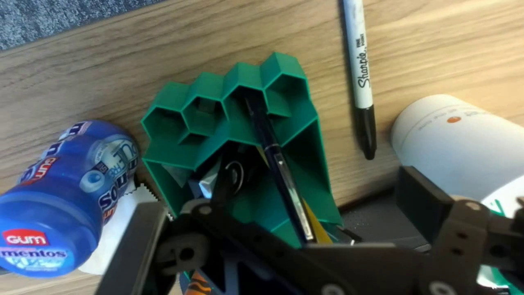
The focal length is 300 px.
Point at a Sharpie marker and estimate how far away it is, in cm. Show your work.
Location: (360, 65)
Edge pixels: (349, 80), (369, 78)
Span in pixels = sqrt((369 - 349)^2 + (80 - 78)^2) = 20 px
Real span: about 1.3 cm
Distance from the camera = focal length * real span / span in pixels = 300 * 1.3 / 20 = 19.5 cm
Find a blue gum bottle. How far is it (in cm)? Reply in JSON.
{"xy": [65, 196], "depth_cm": 15.4}
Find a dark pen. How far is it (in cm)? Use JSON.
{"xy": [274, 146], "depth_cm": 16.0}
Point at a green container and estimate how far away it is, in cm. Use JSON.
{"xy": [241, 80], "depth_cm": 17.4}
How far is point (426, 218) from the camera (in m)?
0.133
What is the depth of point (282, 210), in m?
0.178
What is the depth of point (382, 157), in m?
0.249
